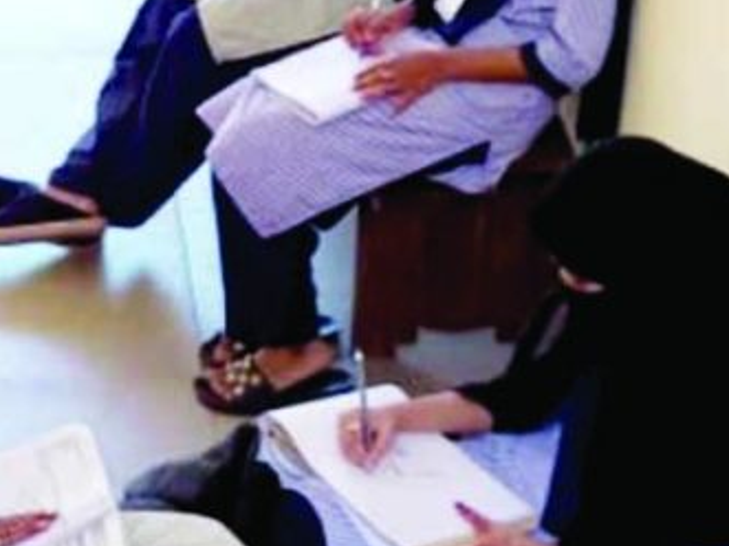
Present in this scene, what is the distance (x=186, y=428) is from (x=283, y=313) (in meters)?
0.23

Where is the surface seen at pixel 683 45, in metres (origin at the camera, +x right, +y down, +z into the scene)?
(0.44, -0.32, 3.71)

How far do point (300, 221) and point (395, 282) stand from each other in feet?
0.76

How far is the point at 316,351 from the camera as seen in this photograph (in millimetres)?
4060

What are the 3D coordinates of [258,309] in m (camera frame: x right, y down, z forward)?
(-0.16, 0.06, 4.03)

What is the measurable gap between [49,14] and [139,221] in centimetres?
93

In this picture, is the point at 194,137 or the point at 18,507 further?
the point at 194,137

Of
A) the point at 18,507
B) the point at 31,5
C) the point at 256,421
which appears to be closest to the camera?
the point at 18,507

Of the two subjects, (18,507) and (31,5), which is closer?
(18,507)

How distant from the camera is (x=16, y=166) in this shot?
456 centimetres

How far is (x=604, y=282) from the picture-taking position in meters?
3.23

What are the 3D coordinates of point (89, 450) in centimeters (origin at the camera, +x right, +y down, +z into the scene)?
(-34, 22, 318)

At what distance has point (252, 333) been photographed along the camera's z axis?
404cm

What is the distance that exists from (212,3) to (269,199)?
43 cm

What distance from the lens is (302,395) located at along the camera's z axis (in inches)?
158

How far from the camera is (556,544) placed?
3.30m

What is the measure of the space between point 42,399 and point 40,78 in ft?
3.39

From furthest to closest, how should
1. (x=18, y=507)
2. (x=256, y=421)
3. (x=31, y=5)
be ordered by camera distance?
(x=31, y=5) > (x=256, y=421) > (x=18, y=507)

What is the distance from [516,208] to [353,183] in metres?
0.27

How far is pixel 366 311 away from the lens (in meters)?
4.09

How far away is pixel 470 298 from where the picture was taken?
13.5 feet

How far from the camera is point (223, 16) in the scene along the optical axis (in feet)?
13.6
